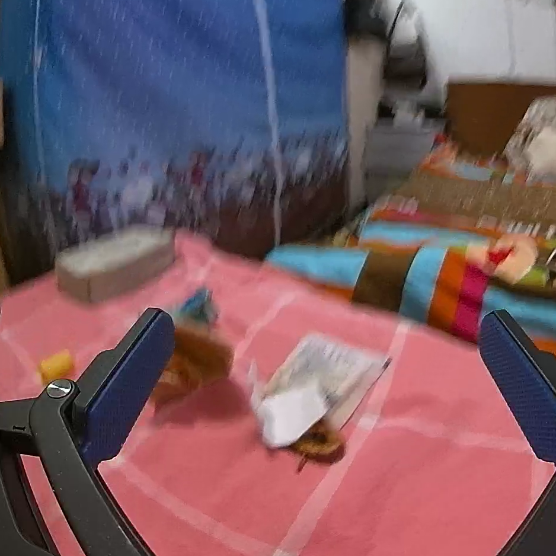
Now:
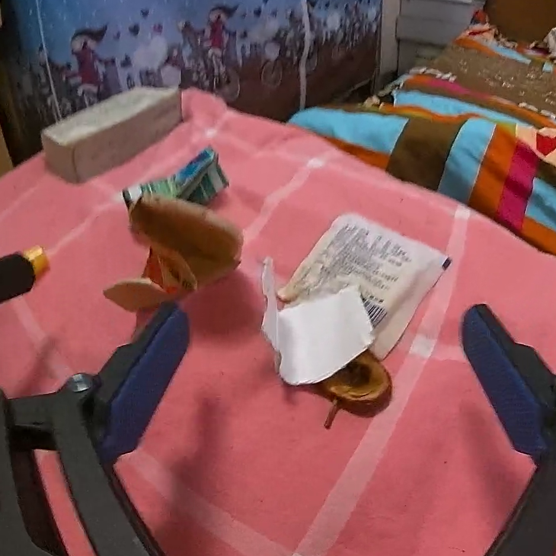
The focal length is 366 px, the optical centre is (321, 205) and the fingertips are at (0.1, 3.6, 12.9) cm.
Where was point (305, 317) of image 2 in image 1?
[280, 403]
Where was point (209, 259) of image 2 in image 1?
[209, 367]
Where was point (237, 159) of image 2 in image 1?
[225, 296]
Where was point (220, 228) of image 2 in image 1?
[217, 344]
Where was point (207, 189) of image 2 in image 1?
[203, 319]
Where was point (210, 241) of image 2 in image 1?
[210, 353]
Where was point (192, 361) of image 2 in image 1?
[196, 434]
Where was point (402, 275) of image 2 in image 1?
[351, 374]
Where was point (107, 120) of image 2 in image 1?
[112, 257]
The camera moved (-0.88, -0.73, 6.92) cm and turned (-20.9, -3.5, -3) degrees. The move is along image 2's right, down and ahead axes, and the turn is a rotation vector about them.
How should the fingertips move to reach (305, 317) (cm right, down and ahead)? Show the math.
Same point in image 1: (280, 403)
Lens distortion: too large to triangulate
Depth by eye: about 14.5 cm
Right of the camera: about -0.7 cm
Down from the camera: about 4.6 cm
From the fingertips = (right, down, depth) - fingertips = (-0.7, 4.6, 14.5) - (0.1, 3.6, 12.9) = (-0.8, 1.0, 1.6) cm
If I closed now, would that point be between the fingertips? maybe
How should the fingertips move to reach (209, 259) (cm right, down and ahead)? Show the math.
Same point in image 1: (209, 367)
Lens distortion: too large to triangulate
Depth by eye: about 15.8 cm
Right of the camera: about -5.0 cm
Down from the camera: about 2.4 cm
From the fingertips = (right, down, depth) - fingertips = (-5.0, 2.4, 15.8) - (0.1, 3.6, 12.9) = (-5.1, -1.2, 2.9) cm
If I closed now, would that point be between the fingertips? no
